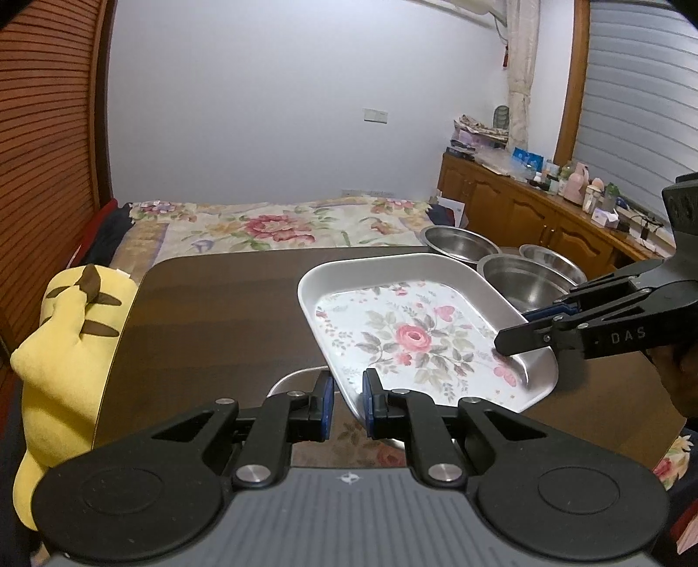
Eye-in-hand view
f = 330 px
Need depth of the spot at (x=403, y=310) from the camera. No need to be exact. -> 23 cm
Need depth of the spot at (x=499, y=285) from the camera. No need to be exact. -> 40 cm
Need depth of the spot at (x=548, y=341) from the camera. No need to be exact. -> 18 cm
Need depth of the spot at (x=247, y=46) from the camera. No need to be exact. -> 146 cm
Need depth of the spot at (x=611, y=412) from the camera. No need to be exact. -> 26 cm
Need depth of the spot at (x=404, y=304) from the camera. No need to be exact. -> 24 cm
